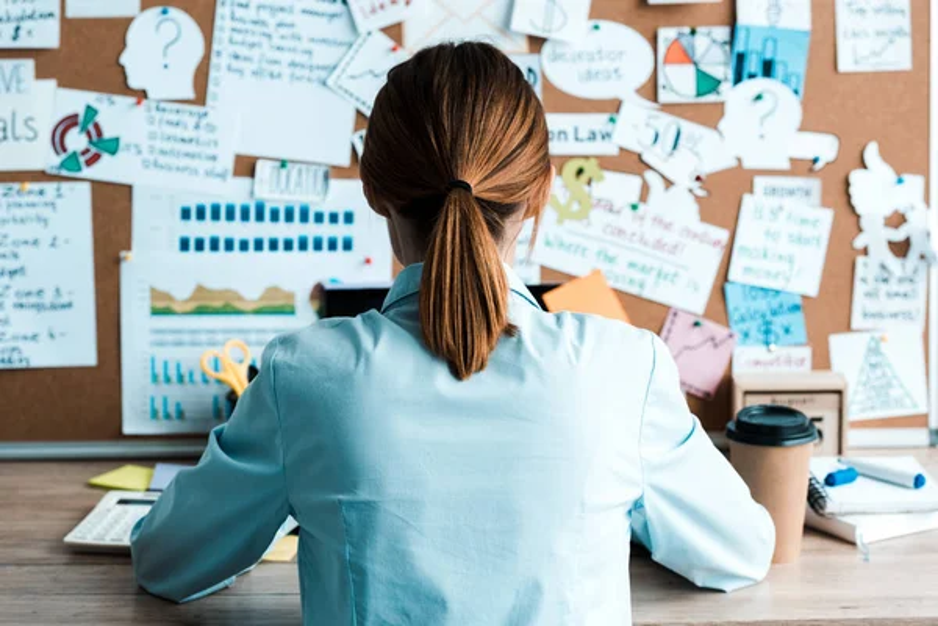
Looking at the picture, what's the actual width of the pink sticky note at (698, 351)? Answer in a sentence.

A gripper closing on the pink sticky note at (698, 351) needs an opening of about 0.07 m.

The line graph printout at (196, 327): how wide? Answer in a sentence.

The real width of the line graph printout at (196, 327) is roughly 0.24 m.

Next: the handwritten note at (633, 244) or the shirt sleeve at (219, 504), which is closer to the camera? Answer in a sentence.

Between the shirt sleeve at (219, 504) and the handwritten note at (633, 244), the nearer to the camera turns out to be the shirt sleeve.

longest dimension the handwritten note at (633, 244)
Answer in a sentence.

Tip to tip, the handwritten note at (633, 244) measures about 0.20 m.

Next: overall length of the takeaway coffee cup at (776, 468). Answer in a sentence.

The physical length of the takeaway coffee cup at (776, 468) comes to roughly 0.15 m.

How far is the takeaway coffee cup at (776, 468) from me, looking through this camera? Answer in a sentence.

The z-distance from the camera to the takeaway coffee cup at (776, 468) is 1.55 m.

